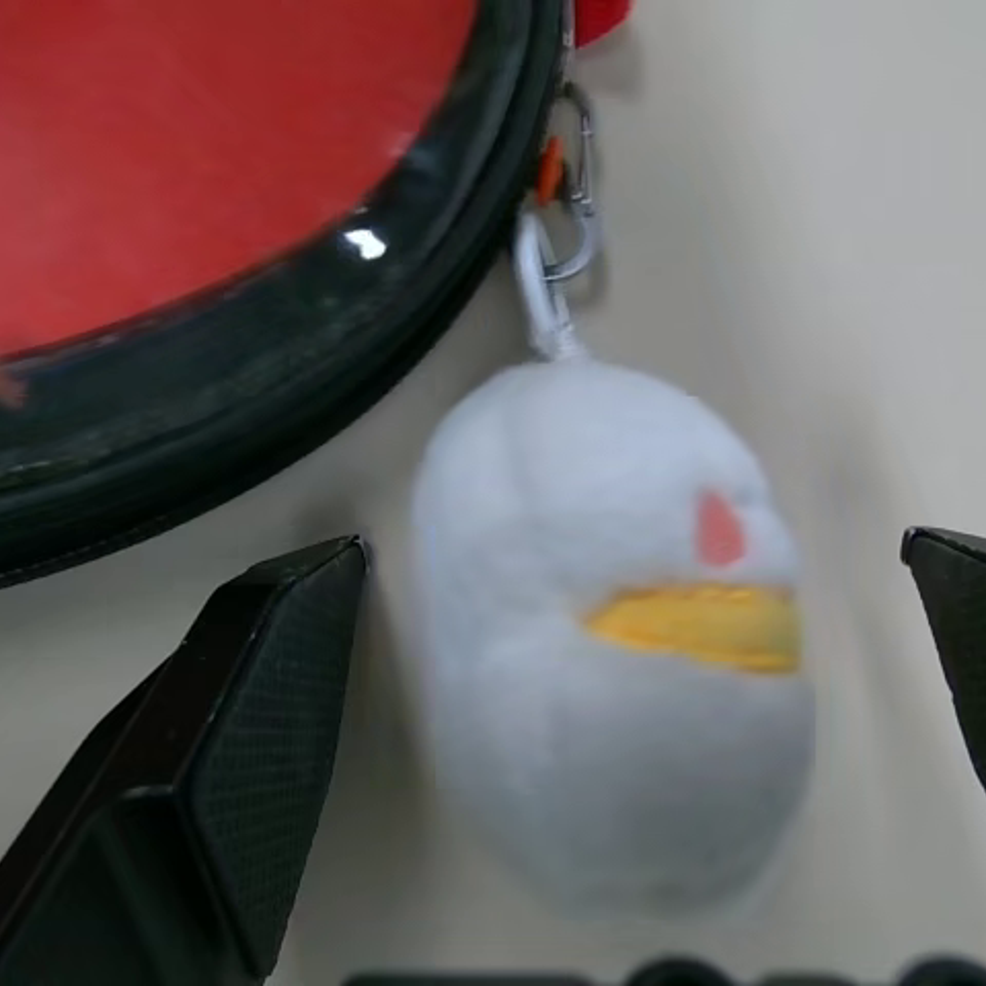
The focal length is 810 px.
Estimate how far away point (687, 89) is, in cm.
14.5
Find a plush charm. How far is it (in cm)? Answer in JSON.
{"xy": [609, 670], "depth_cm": 7.5}
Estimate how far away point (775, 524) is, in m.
0.09
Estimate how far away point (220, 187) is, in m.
0.10
